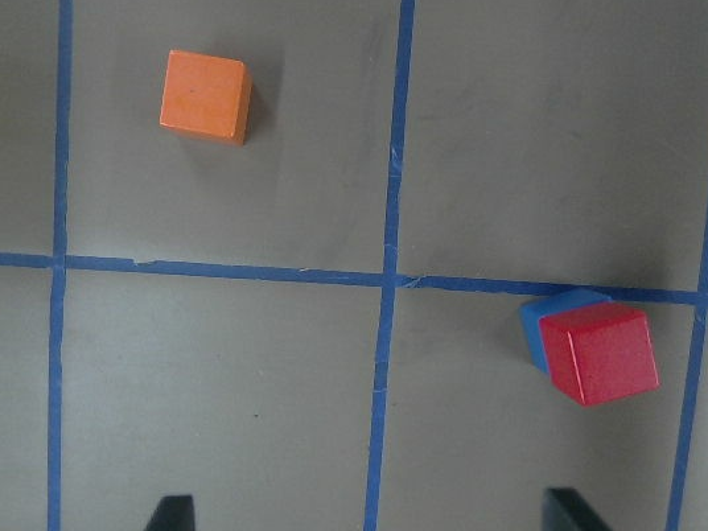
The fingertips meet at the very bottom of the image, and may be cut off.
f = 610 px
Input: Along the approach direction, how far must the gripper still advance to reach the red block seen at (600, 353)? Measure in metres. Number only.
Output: 0.208
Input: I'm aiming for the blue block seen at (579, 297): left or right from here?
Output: right
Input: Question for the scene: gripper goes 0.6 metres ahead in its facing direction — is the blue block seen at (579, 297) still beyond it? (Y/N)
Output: N.
